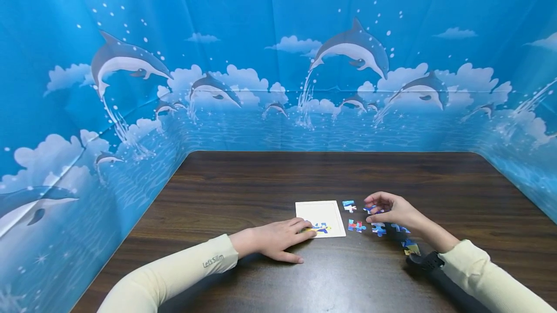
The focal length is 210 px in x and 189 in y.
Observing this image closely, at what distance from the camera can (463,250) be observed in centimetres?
32.2

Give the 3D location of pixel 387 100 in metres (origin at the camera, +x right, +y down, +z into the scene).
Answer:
(0.286, -0.174, 0.575)

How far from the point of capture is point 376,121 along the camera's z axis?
62.4 cm

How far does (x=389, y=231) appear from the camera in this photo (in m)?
0.472

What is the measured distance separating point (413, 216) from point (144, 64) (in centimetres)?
71.8

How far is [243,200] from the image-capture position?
56.7 centimetres

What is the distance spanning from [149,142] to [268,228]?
0.439 meters

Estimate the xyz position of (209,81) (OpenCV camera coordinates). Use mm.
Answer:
(-217, -239, 590)

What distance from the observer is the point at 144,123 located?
56.6 cm

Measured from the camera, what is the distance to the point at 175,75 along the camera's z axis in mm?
590

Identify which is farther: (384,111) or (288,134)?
(288,134)

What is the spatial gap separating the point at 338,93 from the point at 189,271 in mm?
557

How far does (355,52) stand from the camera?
502 mm

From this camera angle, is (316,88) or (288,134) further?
(288,134)

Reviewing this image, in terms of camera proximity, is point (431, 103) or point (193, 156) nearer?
point (431, 103)

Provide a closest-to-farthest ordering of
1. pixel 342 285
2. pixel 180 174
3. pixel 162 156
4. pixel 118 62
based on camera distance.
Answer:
pixel 342 285 < pixel 118 62 < pixel 162 156 < pixel 180 174

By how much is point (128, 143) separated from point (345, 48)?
1.970ft

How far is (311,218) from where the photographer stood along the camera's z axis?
509 mm

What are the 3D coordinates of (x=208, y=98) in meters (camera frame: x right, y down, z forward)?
(-0.233, -0.196, 0.628)

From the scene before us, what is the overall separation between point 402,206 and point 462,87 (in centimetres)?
41.1

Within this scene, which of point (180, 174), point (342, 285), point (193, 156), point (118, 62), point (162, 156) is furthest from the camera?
point (193, 156)

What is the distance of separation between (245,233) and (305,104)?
1.387 feet

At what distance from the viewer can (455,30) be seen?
1.478 feet
